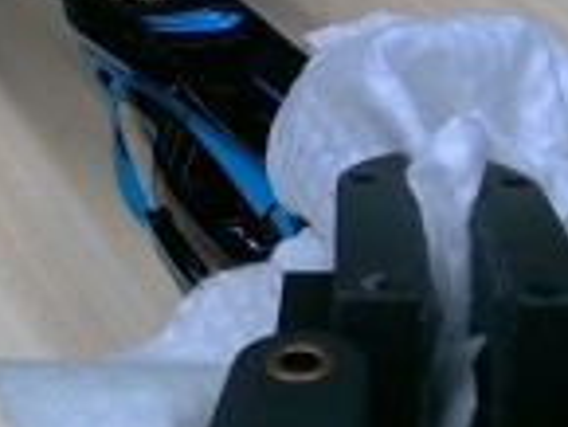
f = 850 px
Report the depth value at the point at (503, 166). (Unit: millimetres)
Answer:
approximately 104 mm
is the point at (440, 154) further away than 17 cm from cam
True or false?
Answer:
false
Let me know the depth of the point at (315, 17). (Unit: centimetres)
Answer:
approximately 25.4 cm
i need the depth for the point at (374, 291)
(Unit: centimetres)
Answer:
approximately 7.5 cm
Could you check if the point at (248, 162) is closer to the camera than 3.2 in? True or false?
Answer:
false
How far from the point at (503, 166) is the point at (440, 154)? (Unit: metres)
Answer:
approximately 0.009 m
